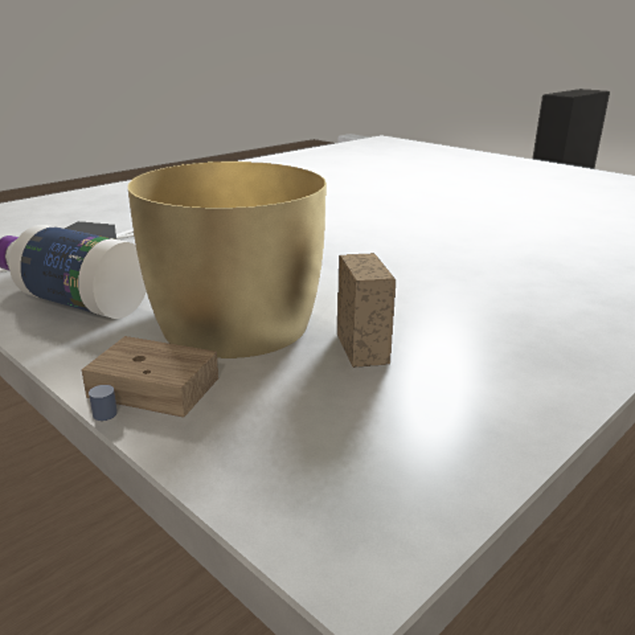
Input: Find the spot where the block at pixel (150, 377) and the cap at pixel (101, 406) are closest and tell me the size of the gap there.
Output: 5 mm
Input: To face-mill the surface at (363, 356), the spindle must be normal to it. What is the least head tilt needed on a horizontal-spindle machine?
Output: 0°
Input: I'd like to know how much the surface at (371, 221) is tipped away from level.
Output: 0°
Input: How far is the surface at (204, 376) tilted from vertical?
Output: 1°
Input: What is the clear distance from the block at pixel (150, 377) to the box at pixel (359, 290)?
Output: 90 mm
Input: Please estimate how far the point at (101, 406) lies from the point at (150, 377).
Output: 32 mm
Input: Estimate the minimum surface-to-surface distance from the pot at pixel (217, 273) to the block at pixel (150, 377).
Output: 18 mm
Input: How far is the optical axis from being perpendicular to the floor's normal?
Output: 25°
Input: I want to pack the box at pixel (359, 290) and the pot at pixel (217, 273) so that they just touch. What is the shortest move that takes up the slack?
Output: 12 mm
